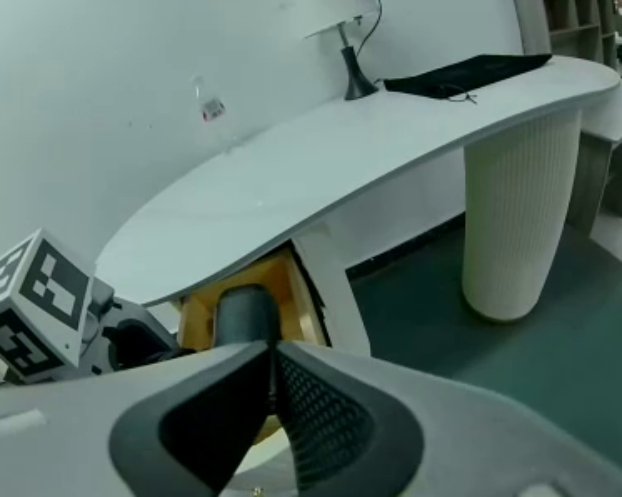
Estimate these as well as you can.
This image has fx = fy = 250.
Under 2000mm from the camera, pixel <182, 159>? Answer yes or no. yes
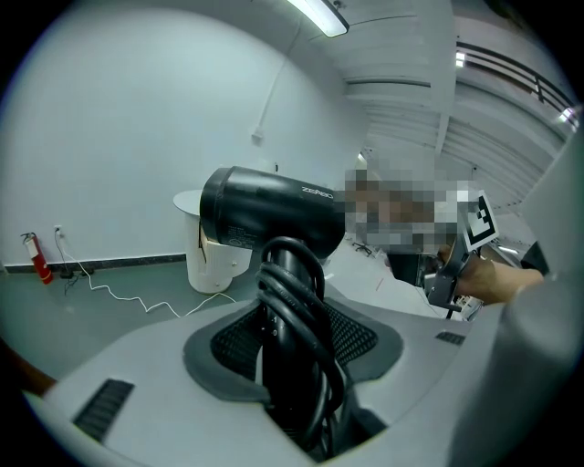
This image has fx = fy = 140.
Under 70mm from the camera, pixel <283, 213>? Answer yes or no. no
